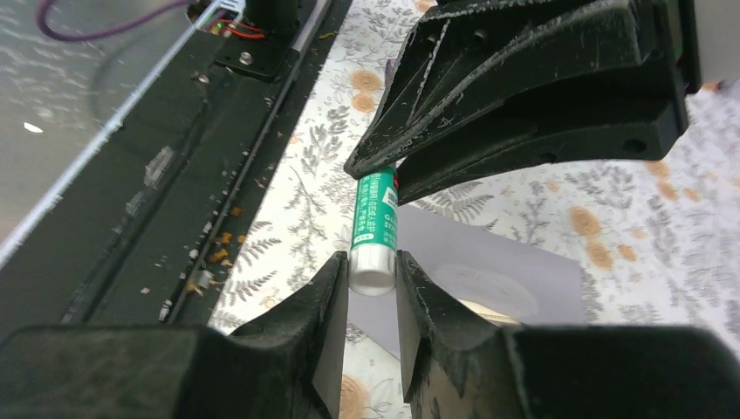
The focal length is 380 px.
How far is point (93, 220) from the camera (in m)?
0.30
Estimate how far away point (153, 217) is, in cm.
31.3
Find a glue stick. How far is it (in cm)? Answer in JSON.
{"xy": [376, 201], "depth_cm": 16.0}
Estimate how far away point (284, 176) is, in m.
0.36
